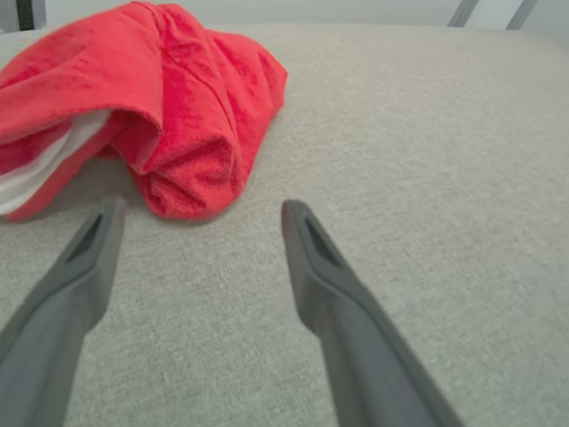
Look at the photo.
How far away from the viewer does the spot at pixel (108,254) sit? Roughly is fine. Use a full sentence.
Looking through the camera, the spot at pixel (108,254) is about 85 millimeters away.
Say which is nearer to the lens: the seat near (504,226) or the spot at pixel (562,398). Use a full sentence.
Depth-wise, of the seat near (504,226) and the spot at pixel (562,398), the nearer is the spot at pixel (562,398).
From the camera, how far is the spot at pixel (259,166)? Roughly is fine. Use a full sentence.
The range from the camera to the spot at pixel (259,166) is 246 millimeters.
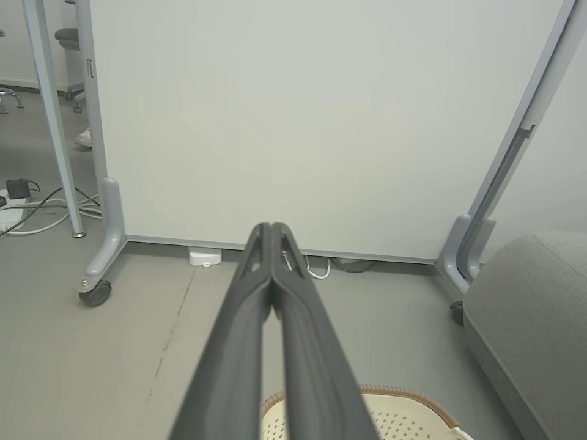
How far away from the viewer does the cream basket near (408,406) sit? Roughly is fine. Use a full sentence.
Looking through the camera, the cream basket near (408,406) is about 456 millimeters away.
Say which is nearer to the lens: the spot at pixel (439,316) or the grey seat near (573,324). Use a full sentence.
Depth-wise, of the spot at pixel (439,316) and the grey seat near (573,324), the nearer is the grey seat near (573,324).
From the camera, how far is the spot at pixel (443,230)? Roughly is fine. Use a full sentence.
The range from the camera to the spot at pixel (443,230) is 873 millimeters.
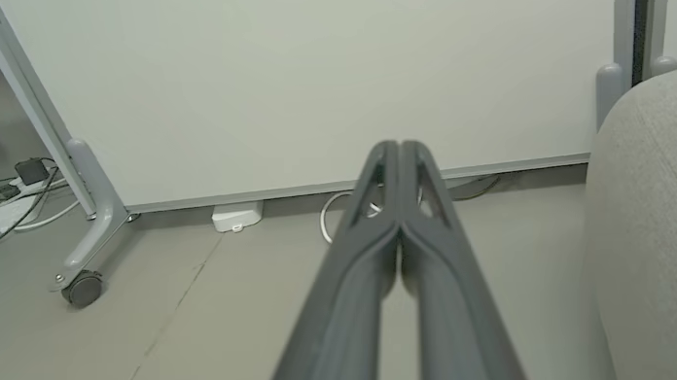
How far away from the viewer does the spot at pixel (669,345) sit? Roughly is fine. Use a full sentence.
Looking through the camera, the spot at pixel (669,345) is about 286 millimeters away.
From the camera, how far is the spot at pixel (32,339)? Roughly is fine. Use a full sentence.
The range from the camera to the spot at pixel (32,339) is 907 millimeters.
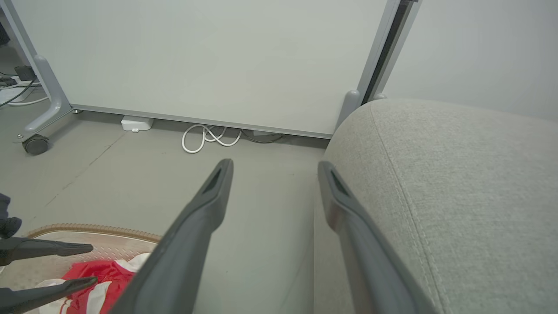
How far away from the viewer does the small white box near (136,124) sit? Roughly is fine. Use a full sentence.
Looking through the camera, the small white box near (136,124) is about 744 millimeters away.
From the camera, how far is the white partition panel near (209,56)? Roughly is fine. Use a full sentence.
The range from the camera to the white partition panel near (209,56) is 574 millimeters.
